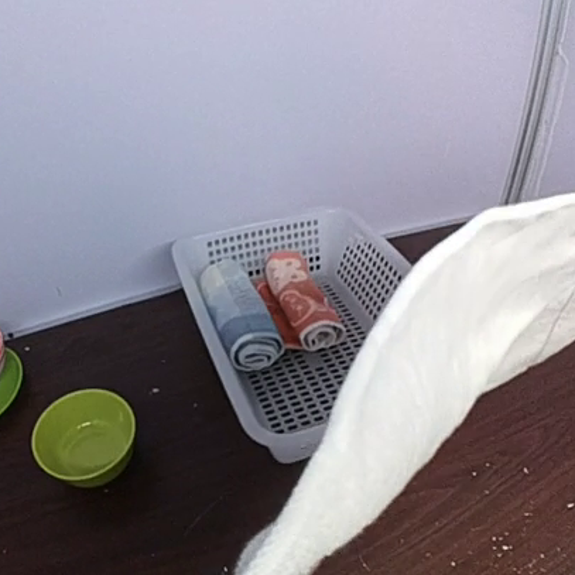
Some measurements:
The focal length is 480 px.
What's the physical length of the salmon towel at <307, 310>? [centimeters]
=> 14.0 cm end to end.
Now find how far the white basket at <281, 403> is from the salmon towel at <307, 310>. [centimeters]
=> 11.4 cm
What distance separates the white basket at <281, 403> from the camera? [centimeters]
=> 53.7 cm or so.
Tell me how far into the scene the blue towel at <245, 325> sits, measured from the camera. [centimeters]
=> About 53.6 cm.
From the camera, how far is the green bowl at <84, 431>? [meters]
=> That's 0.509 m.
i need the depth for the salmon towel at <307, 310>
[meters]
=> 0.558 m, roughly.
